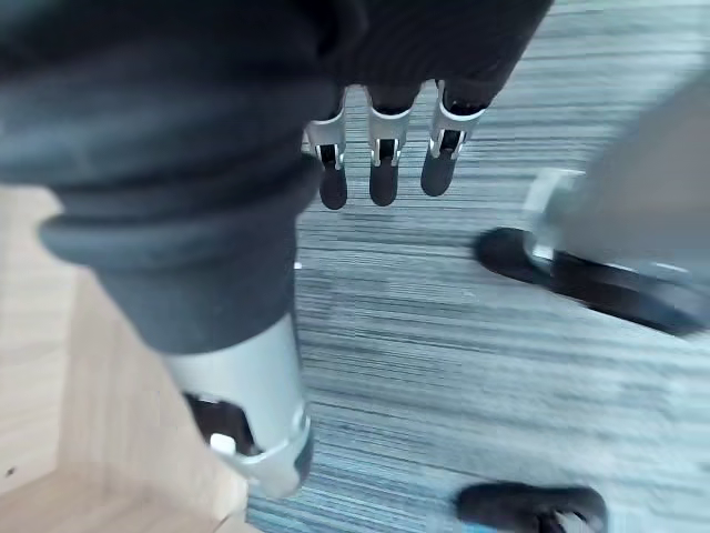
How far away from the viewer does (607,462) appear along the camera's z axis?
437mm

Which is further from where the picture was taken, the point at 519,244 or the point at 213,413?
the point at 519,244

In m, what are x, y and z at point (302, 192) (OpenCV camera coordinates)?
(-0.008, -0.016, 0.061)

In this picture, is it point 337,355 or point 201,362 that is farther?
point 337,355

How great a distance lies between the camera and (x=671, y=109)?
0.158 m

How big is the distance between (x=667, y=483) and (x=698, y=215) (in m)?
0.447

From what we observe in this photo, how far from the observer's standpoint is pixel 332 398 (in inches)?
21.37

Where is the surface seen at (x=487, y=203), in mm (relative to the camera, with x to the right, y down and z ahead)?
(208, -110, 491)

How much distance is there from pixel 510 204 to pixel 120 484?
0.752 meters

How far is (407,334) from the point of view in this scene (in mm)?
515

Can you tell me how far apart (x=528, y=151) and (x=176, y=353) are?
54.2 cm

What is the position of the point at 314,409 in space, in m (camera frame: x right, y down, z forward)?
(-0.050, 0.213, 0.550)

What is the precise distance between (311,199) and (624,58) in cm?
61.1

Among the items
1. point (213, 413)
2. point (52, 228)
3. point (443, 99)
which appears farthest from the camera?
point (443, 99)

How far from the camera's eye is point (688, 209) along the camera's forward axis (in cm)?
17.3

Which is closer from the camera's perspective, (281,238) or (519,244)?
(281,238)

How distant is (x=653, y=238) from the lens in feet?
0.669

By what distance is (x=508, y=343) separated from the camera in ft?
1.562

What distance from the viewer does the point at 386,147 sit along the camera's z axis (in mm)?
153

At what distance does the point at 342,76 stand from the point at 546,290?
497 millimetres

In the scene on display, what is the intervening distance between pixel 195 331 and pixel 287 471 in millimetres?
64

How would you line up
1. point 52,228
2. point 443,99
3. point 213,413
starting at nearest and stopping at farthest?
1. point 52,228
2. point 213,413
3. point 443,99

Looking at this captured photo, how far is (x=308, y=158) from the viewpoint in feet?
0.203
